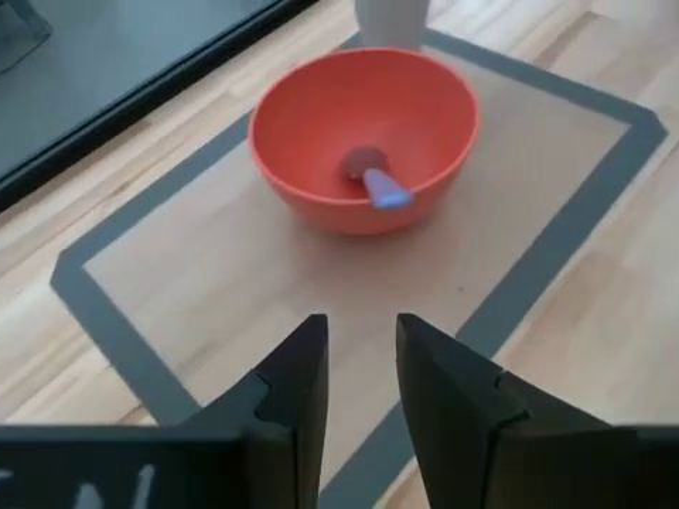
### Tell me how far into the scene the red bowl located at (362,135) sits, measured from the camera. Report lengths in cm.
37.3 cm

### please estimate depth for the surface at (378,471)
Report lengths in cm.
24.9 cm

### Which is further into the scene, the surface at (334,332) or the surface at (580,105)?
the surface at (580,105)

